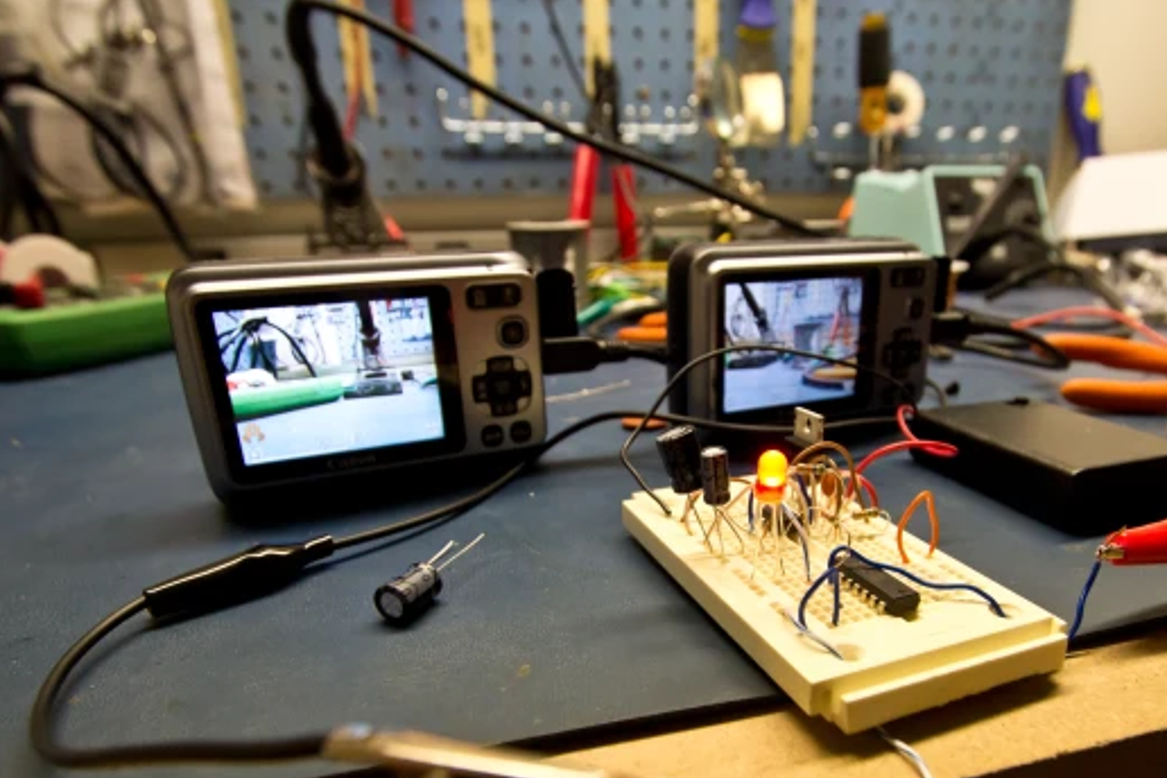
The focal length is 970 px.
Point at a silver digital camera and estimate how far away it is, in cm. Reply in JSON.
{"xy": [353, 362], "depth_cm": 26.8}
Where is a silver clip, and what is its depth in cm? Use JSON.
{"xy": [460, 767], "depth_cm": 15.2}
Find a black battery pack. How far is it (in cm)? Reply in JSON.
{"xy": [1064, 464], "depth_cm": 24.9}
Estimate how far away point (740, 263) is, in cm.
28.7
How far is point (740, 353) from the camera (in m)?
0.299
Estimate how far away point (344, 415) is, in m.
0.269
